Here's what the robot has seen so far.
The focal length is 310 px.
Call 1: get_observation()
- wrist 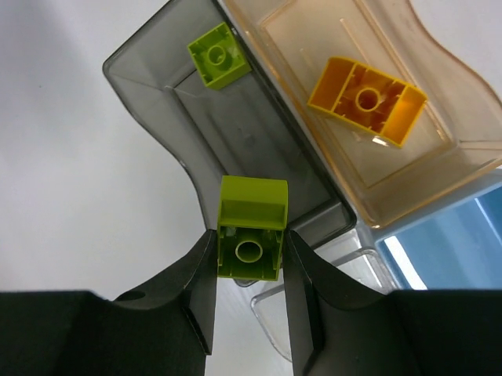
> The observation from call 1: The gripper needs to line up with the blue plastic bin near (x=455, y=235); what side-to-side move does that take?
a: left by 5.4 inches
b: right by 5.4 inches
b
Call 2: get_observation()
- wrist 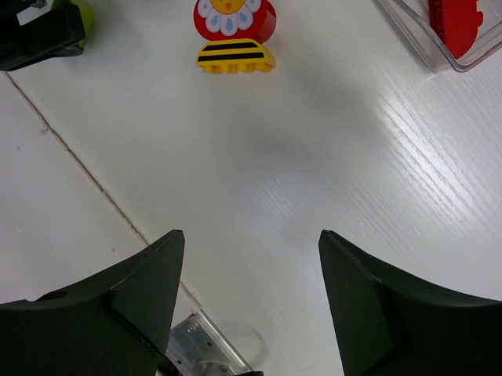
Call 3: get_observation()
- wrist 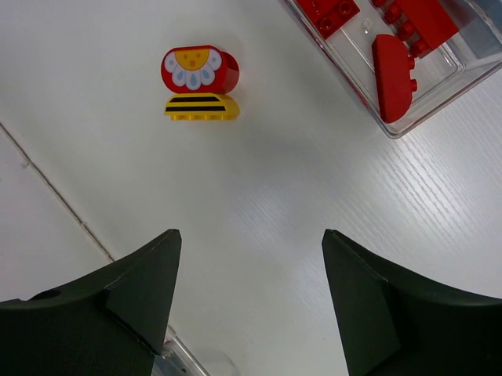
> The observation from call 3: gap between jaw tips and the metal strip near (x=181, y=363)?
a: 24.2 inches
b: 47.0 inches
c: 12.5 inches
c
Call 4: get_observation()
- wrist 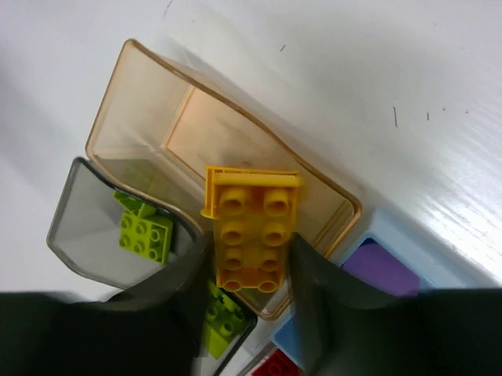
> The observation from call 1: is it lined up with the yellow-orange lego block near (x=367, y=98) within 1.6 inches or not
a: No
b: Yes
a
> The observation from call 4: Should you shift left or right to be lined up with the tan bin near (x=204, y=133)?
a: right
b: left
b
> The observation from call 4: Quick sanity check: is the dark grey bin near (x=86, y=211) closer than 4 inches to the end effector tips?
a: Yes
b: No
b
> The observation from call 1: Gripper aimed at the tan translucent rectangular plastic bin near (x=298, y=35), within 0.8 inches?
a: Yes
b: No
b
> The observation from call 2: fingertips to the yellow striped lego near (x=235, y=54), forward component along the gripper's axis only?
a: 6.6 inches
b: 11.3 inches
a
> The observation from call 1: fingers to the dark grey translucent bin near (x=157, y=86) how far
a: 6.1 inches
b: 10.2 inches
a
